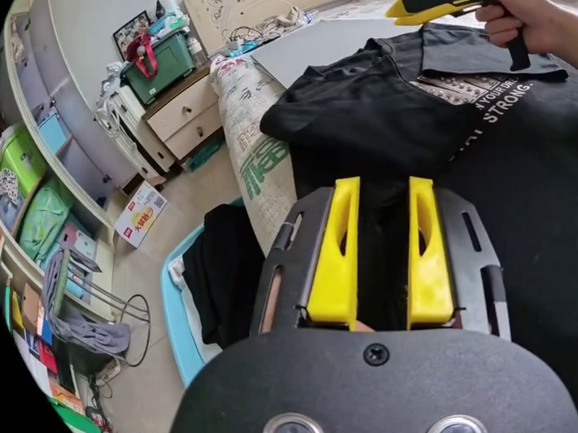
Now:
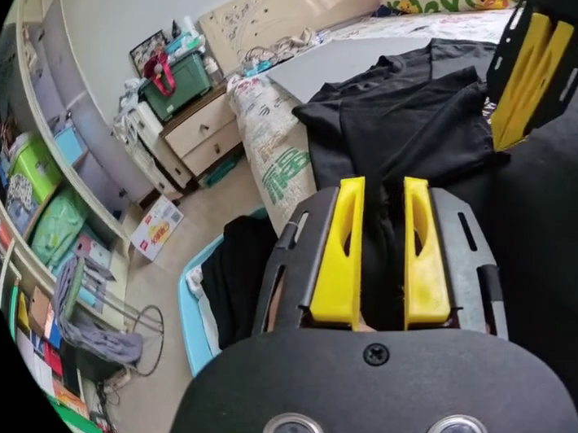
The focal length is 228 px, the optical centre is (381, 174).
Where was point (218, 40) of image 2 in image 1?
[203, 19]
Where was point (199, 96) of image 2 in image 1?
[182, 77]
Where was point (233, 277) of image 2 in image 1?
[214, 270]
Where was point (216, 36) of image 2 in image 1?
[200, 15]
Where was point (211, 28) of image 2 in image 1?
[195, 8]
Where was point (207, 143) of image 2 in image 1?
[189, 126]
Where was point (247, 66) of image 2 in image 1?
[231, 46]
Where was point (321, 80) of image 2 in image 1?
[305, 64]
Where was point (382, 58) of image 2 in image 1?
[370, 41]
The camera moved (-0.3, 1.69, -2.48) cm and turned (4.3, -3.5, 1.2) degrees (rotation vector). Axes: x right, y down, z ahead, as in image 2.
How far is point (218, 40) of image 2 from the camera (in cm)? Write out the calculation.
Match in image 1: (203, 19)
Lens distortion: too large to triangulate
Depth by eye ≈ 162.5 cm
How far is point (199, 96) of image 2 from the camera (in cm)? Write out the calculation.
Match in image 1: (182, 77)
Lens distortion: too large to triangulate
Depth by eye ≈ 155.3 cm
